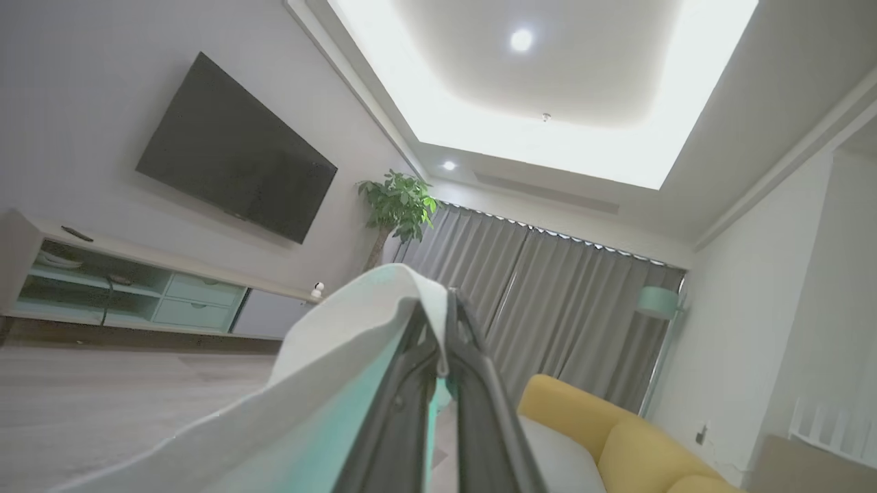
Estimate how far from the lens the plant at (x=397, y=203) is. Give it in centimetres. 322.3 centimetres
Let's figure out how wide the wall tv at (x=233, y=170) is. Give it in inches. 28.1 inches
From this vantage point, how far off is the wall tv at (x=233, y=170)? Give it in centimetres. 209.0 centimetres
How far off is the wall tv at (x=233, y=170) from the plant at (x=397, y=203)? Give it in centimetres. 143.8 centimetres
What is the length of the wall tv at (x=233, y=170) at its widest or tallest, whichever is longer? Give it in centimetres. 115.8 centimetres
